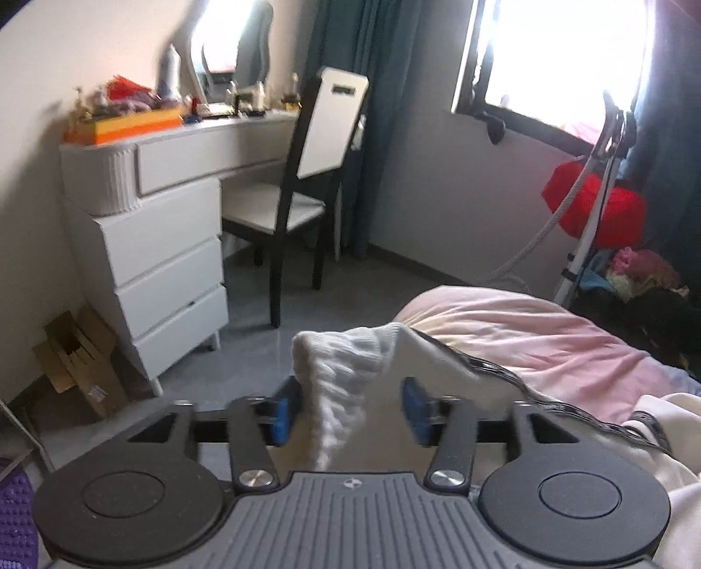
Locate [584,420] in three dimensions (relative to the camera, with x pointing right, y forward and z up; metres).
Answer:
(0.210, 0.231, -0.108)

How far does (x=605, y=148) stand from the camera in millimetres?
673

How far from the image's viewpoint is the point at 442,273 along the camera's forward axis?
1.64 metres

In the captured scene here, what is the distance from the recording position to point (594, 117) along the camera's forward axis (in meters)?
0.98

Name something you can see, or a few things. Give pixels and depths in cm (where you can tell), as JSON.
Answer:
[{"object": "white dresser", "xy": [167, 245], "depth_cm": 71.4}, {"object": "dark cable", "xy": [569, 410]}, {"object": "pink duvet", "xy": [526, 337], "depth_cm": 37.7}, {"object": "white ribbed knit garment", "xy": [342, 363]}, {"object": "stand", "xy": [596, 206], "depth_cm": 72.8}, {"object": "chair", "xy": [307, 175]}]

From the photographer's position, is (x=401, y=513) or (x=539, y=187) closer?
(x=401, y=513)

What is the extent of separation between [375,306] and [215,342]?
27.67 inches

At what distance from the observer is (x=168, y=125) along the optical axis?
1.972 feet

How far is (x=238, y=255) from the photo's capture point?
1.58m

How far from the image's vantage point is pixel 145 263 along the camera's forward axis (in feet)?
2.21

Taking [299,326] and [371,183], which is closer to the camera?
[299,326]

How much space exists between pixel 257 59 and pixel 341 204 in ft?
2.72

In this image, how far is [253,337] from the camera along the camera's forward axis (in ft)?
3.94

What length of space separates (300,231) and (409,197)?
66.5cm

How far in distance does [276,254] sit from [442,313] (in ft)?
2.50

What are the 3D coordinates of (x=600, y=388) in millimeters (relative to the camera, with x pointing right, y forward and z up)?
(318, 326, -111)

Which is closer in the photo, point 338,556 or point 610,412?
point 338,556

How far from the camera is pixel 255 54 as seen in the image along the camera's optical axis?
984mm
